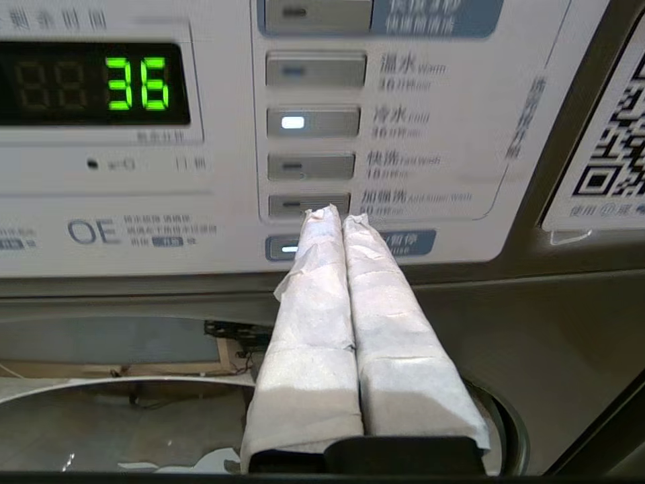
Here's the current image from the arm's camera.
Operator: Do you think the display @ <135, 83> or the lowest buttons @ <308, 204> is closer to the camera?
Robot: the display
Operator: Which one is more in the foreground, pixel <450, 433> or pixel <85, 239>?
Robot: pixel <450, 433>
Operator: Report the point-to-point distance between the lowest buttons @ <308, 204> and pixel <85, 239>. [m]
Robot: approximately 0.078 meters
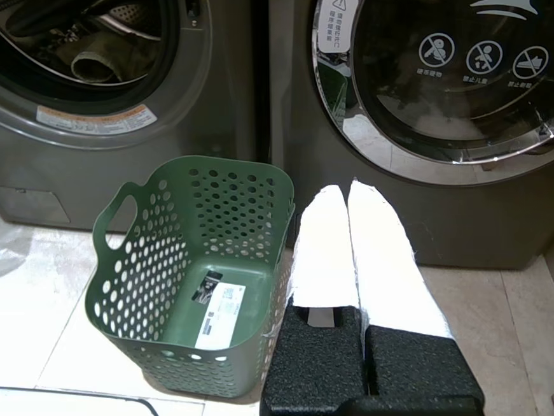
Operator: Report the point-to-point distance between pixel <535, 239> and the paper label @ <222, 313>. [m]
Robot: approximately 0.732 meters
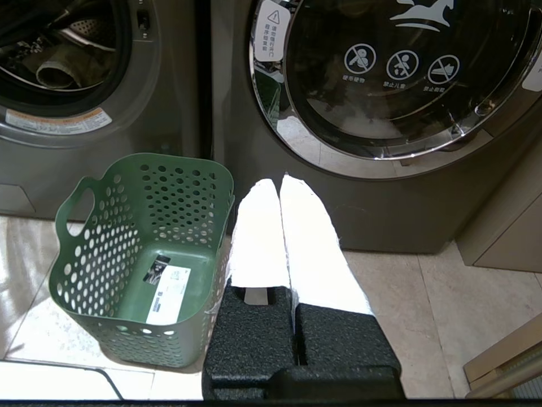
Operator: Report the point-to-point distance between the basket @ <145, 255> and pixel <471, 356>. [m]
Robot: approximately 0.853 meters
